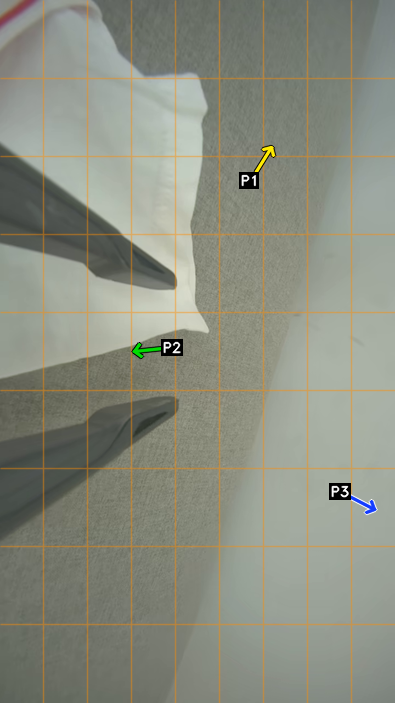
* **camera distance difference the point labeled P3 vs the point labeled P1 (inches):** 3.8
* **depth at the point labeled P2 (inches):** 5.3
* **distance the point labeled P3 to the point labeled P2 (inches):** 12.3
